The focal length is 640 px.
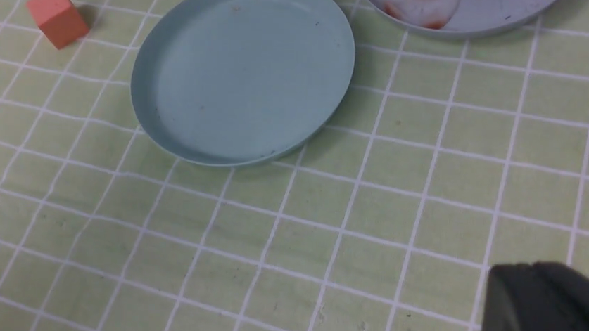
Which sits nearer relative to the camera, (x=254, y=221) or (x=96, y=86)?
(x=254, y=221)

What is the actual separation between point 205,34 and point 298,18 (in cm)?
8.4

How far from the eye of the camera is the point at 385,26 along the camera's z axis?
525 mm

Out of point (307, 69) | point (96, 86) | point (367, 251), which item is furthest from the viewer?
point (96, 86)

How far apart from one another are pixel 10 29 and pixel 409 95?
0.39 meters

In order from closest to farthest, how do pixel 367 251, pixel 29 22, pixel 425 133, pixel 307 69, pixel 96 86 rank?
1. pixel 367 251
2. pixel 425 133
3. pixel 307 69
4. pixel 96 86
5. pixel 29 22

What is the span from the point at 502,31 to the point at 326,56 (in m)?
0.14

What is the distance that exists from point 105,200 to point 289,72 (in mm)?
180

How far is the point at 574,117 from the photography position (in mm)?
455

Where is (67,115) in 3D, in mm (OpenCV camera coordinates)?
(-197, -43, 548)

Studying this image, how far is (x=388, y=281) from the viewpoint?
1.398 feet

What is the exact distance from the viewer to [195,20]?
565 mm

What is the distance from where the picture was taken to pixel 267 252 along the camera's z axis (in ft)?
1.48

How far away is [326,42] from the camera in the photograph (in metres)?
0.53

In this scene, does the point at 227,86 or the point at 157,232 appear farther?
the point at 227,86

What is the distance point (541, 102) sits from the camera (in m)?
0.47

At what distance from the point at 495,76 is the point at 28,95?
1.308 ft

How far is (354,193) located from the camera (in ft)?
1.51

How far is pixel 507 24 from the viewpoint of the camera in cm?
47.9

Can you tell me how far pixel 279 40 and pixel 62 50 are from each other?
0.682 feet

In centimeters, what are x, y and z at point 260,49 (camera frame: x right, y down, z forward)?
(-2.9, -9.8, 53.8)

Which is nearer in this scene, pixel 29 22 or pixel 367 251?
pixel 367 251

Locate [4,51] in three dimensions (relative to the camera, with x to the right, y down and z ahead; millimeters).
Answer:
(-276, -109, 601)
